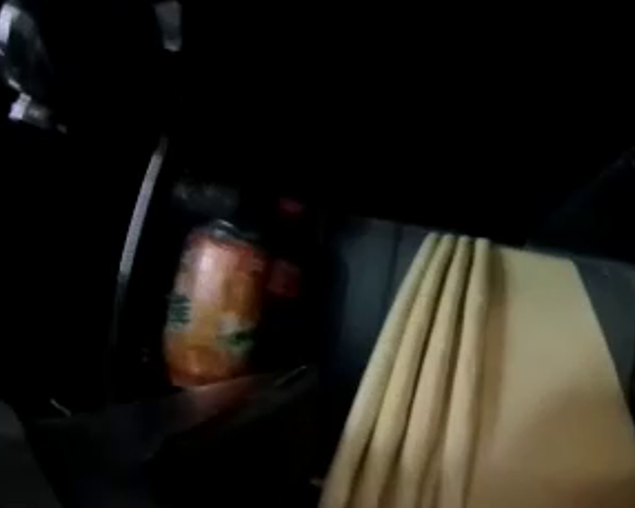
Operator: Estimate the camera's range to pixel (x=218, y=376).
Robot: That's 22.6 cm.
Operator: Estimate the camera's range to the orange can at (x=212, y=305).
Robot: That's 23.4 cm.
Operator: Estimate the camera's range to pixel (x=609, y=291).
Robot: That's 20.7 cm.
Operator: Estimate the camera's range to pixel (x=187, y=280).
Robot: That's 23.8 cm.
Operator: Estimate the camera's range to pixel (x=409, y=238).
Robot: That's 26.8 cm.
